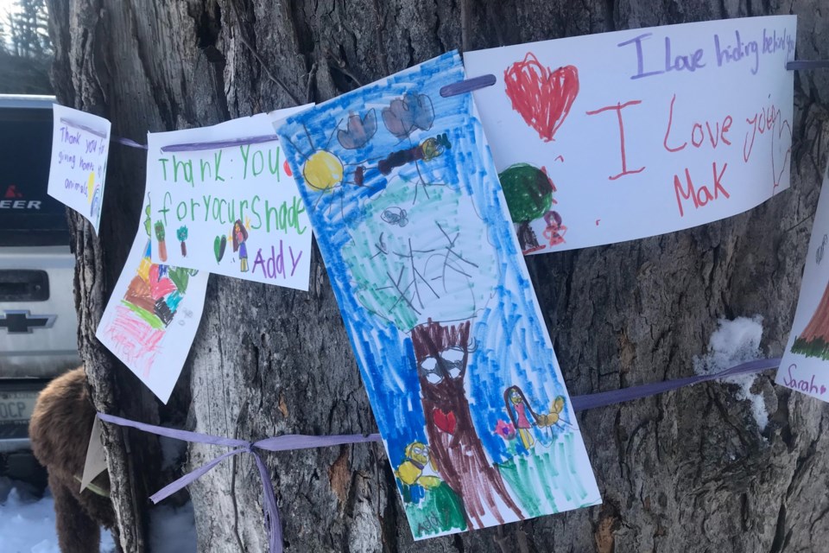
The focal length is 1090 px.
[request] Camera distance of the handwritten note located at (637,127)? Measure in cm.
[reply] 68.0cm
